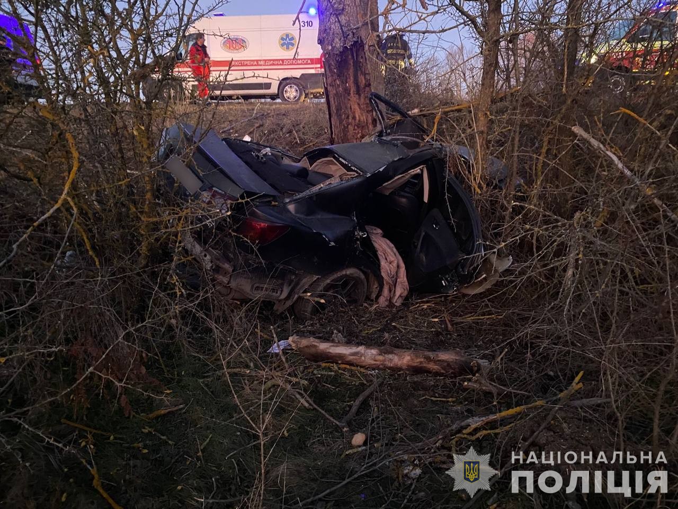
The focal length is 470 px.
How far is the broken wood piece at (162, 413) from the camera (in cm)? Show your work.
Edge pixels: (142, 418), (184, 404)
True size ≈ 25.3 cm
Size in the image = √((184 − 142)² + (418 − 404)²) = 44 px
Distance from the camera = focal length × true size ÷ size in the image = 470 × 25.3 ÷ 44 = 270.2 cm
